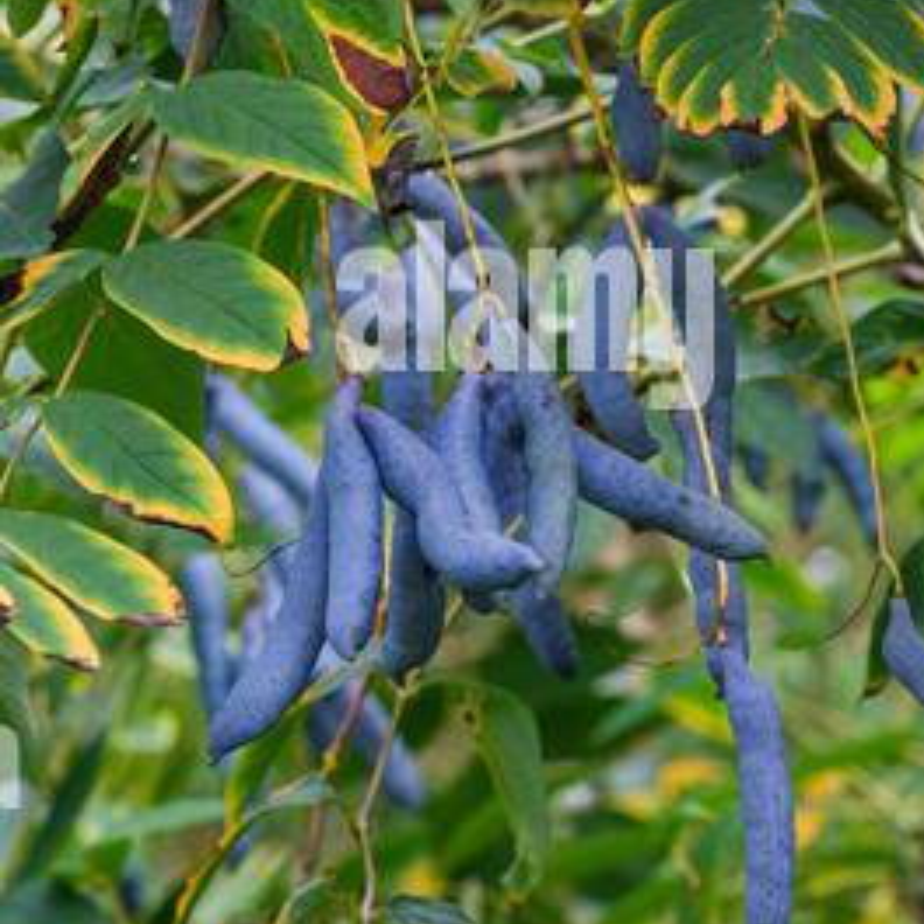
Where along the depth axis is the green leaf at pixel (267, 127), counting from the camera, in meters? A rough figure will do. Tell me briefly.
I'd estimate 1.4 meters.
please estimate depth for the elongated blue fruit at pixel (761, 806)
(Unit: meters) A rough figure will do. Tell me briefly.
The camera is 1.4 meters from the elongated blue fruit at pixel (761, 806).
